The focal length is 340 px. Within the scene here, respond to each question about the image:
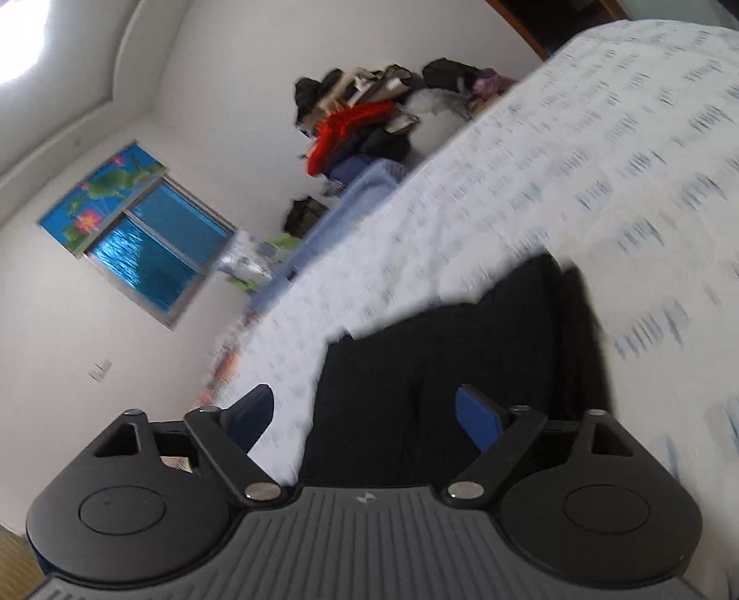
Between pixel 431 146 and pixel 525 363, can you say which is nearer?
pixel 525 363

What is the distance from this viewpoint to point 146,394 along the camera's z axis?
6.856 ft

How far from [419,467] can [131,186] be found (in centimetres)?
341.7

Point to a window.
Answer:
(153, 249)

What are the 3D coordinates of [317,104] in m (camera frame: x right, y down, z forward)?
(-0.325, -1.406, 1.995)

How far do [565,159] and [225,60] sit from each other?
9.976 feet

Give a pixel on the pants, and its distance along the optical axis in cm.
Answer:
[462,360], 23.5 cm

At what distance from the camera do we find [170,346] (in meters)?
2.329

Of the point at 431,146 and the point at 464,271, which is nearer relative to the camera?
the point at 464,271

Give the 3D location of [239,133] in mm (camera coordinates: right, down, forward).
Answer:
(-1157, -1655, 2711)

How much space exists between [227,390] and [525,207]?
990mm

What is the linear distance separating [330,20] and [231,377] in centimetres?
238.9

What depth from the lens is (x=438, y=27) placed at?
1665mm

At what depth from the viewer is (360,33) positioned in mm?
1814

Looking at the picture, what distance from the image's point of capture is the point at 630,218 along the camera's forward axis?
0.185m

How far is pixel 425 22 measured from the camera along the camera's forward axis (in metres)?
1.655

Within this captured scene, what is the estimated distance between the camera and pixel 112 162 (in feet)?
7.880

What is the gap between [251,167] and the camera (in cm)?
297.7

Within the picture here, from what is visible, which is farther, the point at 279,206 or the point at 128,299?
the point at 279,206
